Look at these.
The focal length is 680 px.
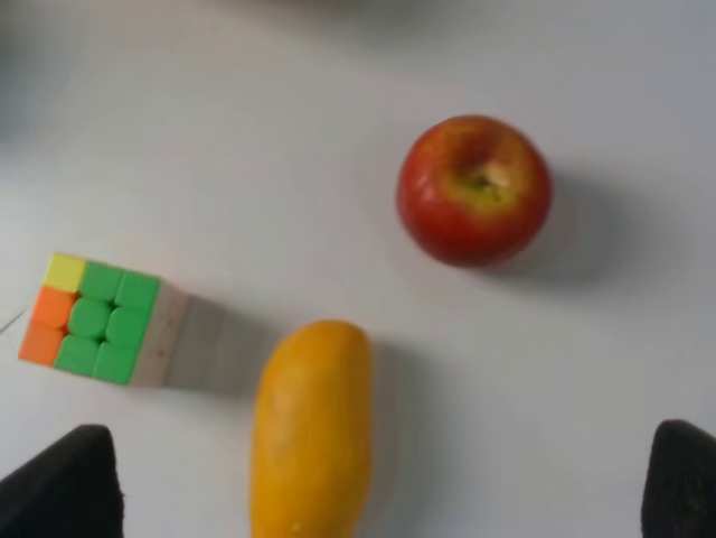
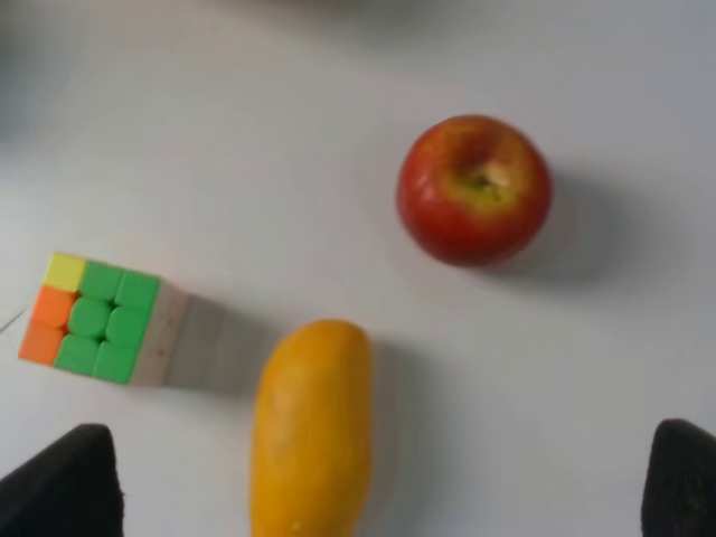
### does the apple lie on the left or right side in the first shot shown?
right

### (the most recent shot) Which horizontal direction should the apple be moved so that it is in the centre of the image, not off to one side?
left

